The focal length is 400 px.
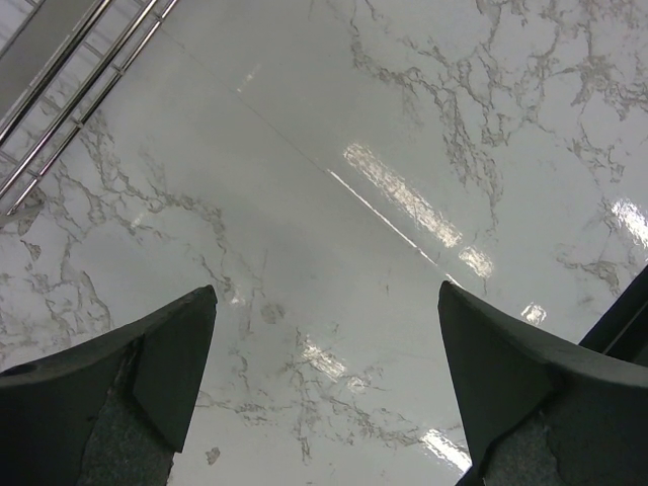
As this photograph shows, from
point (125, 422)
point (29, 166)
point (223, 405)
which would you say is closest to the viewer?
point (125, 422)

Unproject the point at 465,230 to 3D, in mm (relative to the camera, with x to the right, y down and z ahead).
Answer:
(80, -8, 235)

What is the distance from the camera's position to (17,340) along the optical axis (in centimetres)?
20.8

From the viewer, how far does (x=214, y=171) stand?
210 millimetres

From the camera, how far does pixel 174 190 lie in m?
0.209

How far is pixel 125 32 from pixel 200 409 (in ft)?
0.672

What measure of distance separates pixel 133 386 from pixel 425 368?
19.3 cm

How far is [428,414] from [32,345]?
0.231 metres

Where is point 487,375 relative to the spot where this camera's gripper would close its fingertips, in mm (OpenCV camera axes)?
(43, 15, -47)

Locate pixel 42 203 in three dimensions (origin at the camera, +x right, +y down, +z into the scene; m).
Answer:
(-0.147, -0.021, 0.200)

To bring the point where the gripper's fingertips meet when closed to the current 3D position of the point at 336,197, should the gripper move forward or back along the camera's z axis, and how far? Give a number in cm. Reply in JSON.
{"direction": "forward", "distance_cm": 7.2}

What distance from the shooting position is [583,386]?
0.064m

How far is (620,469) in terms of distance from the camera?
0.197 feet

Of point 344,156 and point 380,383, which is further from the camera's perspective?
point 380,383

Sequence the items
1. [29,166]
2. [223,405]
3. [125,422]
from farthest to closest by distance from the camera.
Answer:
[223,405]
[29,166]
[125,422]

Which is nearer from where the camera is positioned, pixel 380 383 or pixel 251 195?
pixel 251 195

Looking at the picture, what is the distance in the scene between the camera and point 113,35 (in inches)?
7.66

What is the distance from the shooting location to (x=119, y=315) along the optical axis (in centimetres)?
21.3

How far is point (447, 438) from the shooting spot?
25.3cm

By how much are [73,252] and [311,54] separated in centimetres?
16.3

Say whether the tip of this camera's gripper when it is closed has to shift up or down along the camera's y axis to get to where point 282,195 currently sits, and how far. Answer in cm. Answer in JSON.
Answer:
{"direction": "up", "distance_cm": 4.5}

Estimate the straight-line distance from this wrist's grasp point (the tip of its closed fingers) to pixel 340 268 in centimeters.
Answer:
7.9

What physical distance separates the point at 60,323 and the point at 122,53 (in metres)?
0.144

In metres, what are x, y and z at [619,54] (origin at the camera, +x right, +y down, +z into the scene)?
(0.172, -0.113, 0.234)

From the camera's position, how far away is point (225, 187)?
0.696ft

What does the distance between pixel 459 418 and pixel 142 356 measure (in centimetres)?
22.2

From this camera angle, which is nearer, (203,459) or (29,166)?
(29,166)
